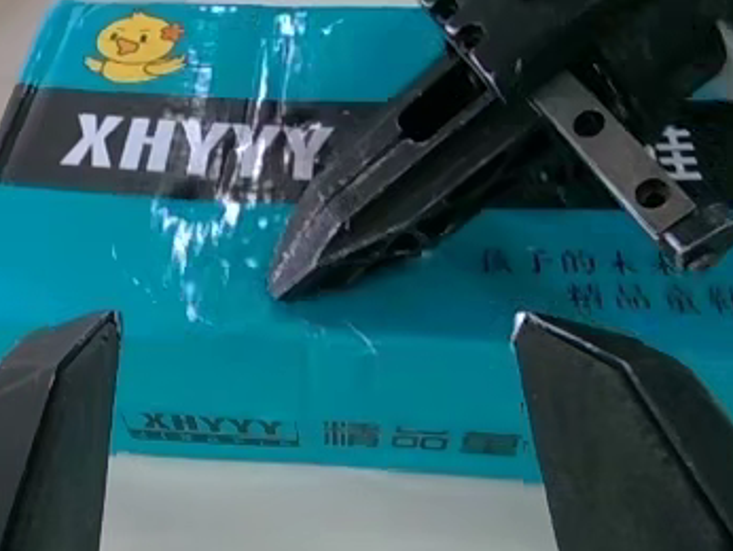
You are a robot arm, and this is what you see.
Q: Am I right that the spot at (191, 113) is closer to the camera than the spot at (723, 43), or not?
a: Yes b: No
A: b
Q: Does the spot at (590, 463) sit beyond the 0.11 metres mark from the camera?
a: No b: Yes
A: a
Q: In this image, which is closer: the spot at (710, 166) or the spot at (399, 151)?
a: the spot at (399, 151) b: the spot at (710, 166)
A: a
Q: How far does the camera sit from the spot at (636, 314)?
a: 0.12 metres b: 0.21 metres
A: b
